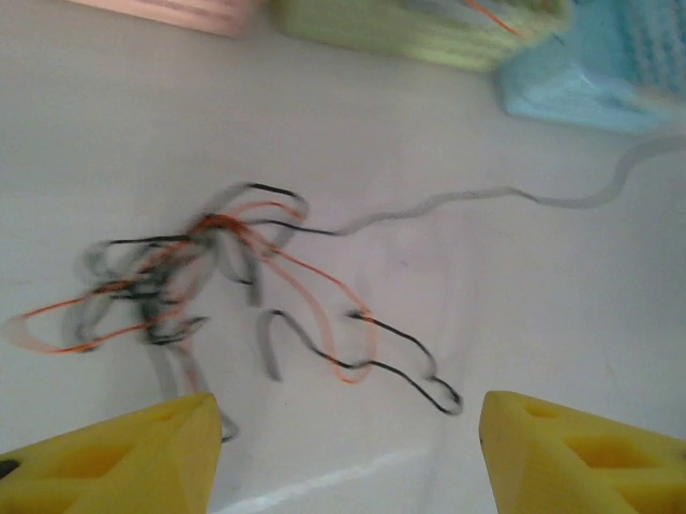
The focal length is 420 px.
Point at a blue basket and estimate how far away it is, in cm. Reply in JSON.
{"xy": [586, 74], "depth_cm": 31.1}
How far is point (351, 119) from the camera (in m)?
0.32
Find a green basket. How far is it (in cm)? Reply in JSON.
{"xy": [372, 26], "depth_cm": 29.1}
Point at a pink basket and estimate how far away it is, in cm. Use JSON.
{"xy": [218, 16], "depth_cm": 26.1}
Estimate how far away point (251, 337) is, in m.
0.27
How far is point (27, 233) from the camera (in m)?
0.22
